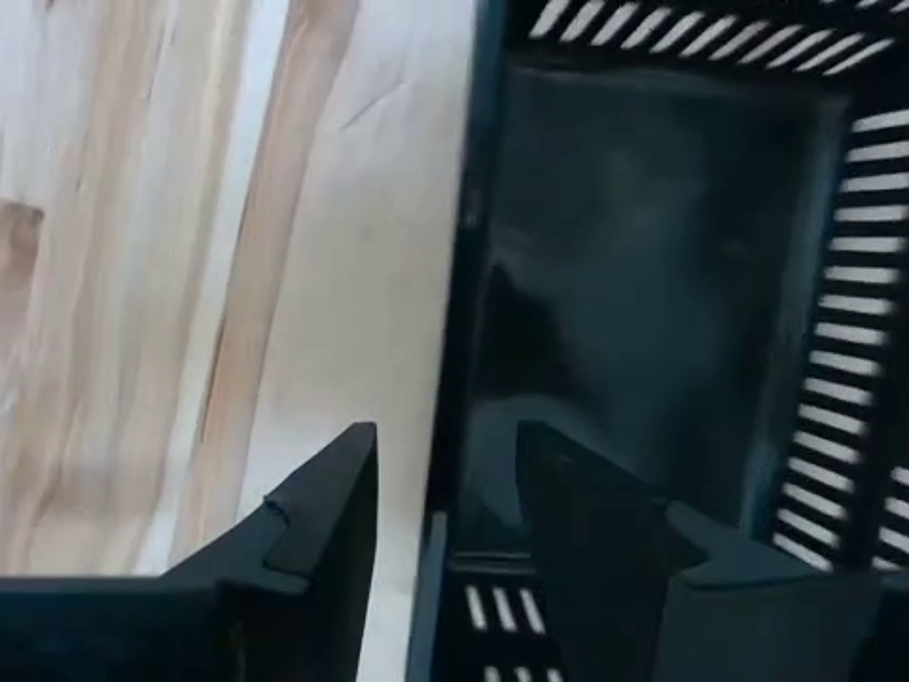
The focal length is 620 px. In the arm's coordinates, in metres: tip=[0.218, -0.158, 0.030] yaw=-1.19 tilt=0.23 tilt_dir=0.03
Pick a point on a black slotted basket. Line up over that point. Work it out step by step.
Black slotted basket: pixel (724, 302)
Going straight down, the gripper lands at: (424, 396)
Error right in the picture ≈ 0.079 m
Error up in the picture ≈ 0.023 m
Picture right, in the arm's axes = (cos(yaw), sin(yaw)) = (cos(-1.19), sin(-1.19)) = (0.372, -0.928)
Picture up, in the arm's axes = (-sin(yaw), cos(yaw)) = (0.928, 0.372)
Move = error right × picture right + error up × picture up = 0.079 × (0.372, -0.928) + 0.023 × (0.928, 0.372) = (0.051, -0.065) m
Goal = tip + move = (0.218, -0.158) + (0.051, -0.065) = (0.269, -0.223) m
Distance to move = √(0.051² + (-0.065)²) = 0.083 m
Already lined up (within 0.02 m)? 0.083 ≥ 0.02, so no
